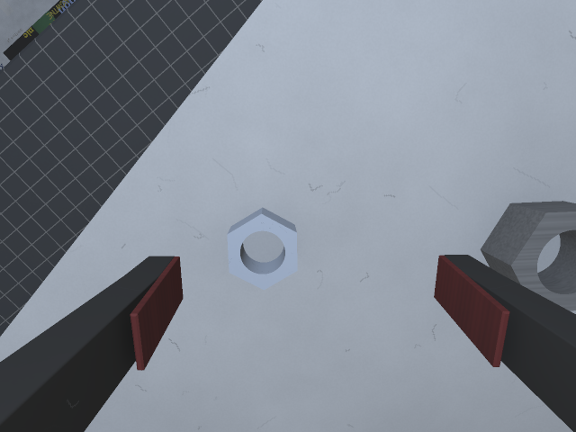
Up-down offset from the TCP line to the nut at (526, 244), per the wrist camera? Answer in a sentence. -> In the wrist camera image, the vertical offset of the nut at (526, 244) from the gripper's pointing line is 12 millimetres up.
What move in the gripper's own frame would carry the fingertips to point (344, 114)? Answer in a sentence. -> Relative to the gripper's fingertips, point (344, 114) is positioned 14 millimetres right, 57 millimetres up and 23 millimetres forward.
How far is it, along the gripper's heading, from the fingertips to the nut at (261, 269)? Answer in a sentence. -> Along the tool axis, the nut at (261, 269) sits beyond the tool tip by 10 millimetres.
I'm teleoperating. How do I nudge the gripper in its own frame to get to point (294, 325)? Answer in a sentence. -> Along the gripper's own axes, point (294, 325) is offset from the fingertips by 5 millimetres left, 30 millimetres down and 17 millimetres forward.
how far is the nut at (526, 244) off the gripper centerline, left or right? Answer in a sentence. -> The left-right offset of the nut at (526, 244) with respect to the end effector is 78 millimetres right.
